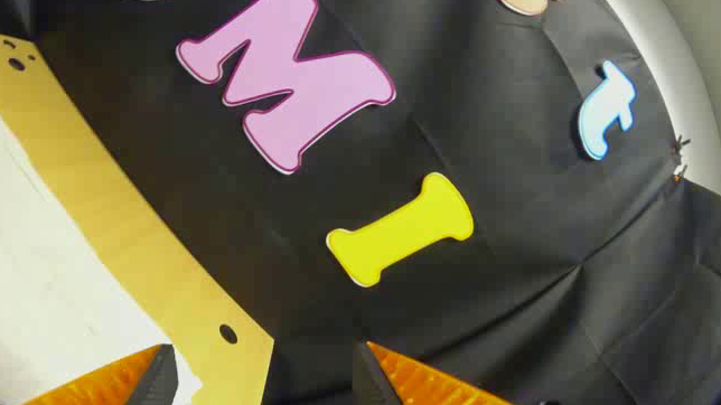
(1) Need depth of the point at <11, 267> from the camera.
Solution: 28.3 cm
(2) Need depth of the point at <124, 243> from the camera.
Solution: 58.2 cm
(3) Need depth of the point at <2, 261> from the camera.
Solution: 27.3 cm
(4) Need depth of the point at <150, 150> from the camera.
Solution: 69.8 cm
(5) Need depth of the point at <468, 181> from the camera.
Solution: 73.9 cm
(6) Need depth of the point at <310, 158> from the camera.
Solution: 71.4 cm
